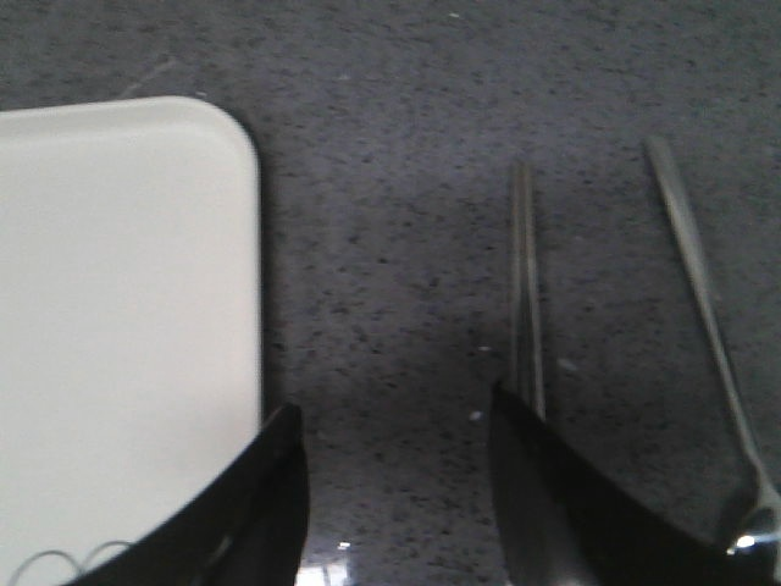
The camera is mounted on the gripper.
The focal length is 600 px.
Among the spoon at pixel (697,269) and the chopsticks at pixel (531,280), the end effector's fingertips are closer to the chopsticks.
